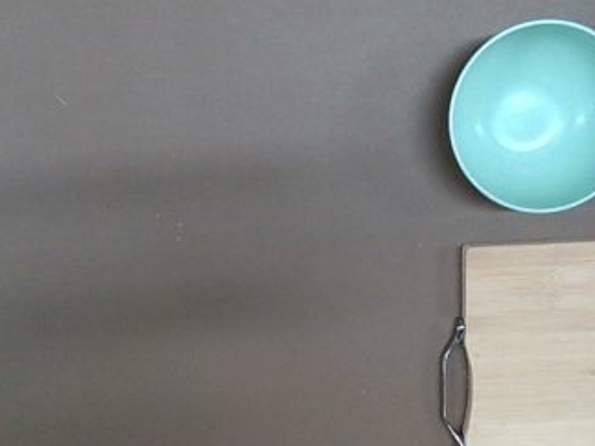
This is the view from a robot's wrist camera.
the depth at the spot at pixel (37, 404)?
0.598 meters

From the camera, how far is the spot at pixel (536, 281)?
0.556 meters

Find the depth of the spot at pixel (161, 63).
0.545 meters

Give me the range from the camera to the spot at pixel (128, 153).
0.558 meters

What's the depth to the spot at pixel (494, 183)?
0.523 meters

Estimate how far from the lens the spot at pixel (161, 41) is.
0.542 meters

